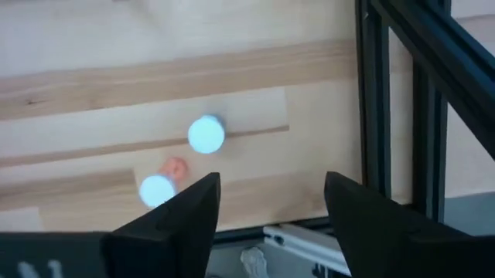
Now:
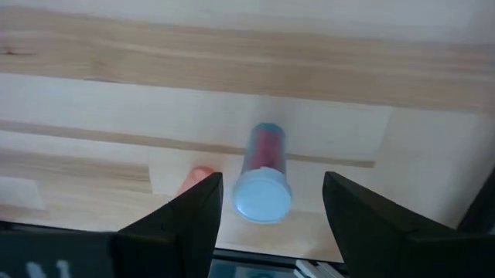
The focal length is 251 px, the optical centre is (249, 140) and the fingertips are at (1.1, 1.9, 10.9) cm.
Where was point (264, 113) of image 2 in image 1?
[205, 108]
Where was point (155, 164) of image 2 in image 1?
[138, 165]
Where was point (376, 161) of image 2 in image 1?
[289, 124]
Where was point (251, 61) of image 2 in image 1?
[190, 76]
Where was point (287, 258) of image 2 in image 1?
[255, 228]
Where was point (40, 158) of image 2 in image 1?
[44, 183]
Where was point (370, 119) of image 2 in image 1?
[273, 97]
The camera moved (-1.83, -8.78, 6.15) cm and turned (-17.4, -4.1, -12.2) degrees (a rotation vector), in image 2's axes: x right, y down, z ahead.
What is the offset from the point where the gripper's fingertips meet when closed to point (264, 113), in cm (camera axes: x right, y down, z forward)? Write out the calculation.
In image 1: (205, 108)
Lens distortion: small
Corrected for the turn = (205, 108) rotated by (17.4, 4.1, 12.2) degrees = (237, 18)
Disparity in y = 18 − 113 = -95 px
Pixels from centre = 18 − 140 = -122 px
Depth = (focal length × move down − pixels from centre × move ahead) ÷ disparity = (251 × (-8.78) − (-122) × 6.15) ÷ (-95) = (-2203.78 − (-750.3)) ÷ (-95) = -1453.48 ÷ (-95) = 15.3 cm
Right of the camera = (x − centre x) × depth ÷ focal length = (264 − 249) × 15.3 ÷ 251 = 0.9 cm
Down from the camera = (y − centre y) × depth ÷ focal length = (113 − 140) × 15.3 ÷ 251 = -1.6 cm
From the fingertips = (right, down, depth) − fingertips = (0.9, -1.6, 15.3) − (1.1, 1.9, 10.9) = (-0.2, -3.5, 4.4) cm
Between the fingers? no
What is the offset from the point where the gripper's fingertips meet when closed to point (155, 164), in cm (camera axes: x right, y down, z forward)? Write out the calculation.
In image 1: (138, 165)
Lens distortion: small
Corrected for the turn = (138, 165) rotated by (17.4, 4.1, 12.2) degrees = (161, 66)
Disparity in y = 66 − 164 = -98 px
Pixels from centre = 66 − 140 = -74 px
Depth = (focal length × move down − pixels from centre × move ahead) ÷ disparity = (251 × (-8.78) − (-74) × 6.15) ÷ (-98) = (-2203.78 − (-455.1)) ÷ (-98) = -1748.68 ÷ (-98) = 17.8 cm
Right of the camera = (x − centre x) × depth ÷ focal length = (155 − 249) × 17.8 ÷ 251 = -6.7 cm
Down from the camera = (y − centre y) × depth ÷ focal length = (164 − 140) × 17.8 ÷ 251 = 1.7 cm
From the fingertips = (right, down, depth) − fingertips = (-6.7, 1.7, 17.8) − (1.1, 1.9, 10.9) = (-7.8, -0.2, 6.9) cm
Between the fingers? no
